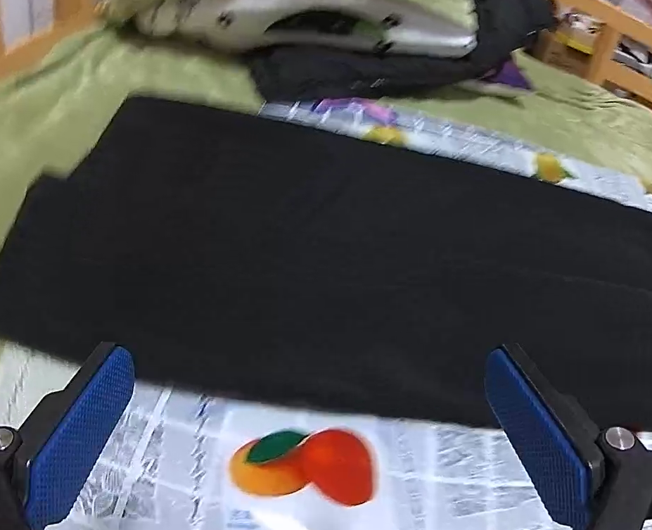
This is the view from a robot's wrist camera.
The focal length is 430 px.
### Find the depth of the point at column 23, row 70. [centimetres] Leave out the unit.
46.2

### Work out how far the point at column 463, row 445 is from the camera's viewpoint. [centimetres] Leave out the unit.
26.0

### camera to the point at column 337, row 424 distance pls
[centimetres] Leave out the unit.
25.7

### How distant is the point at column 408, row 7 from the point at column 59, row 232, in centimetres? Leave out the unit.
53.6

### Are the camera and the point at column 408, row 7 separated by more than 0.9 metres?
no

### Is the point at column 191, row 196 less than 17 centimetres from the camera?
no

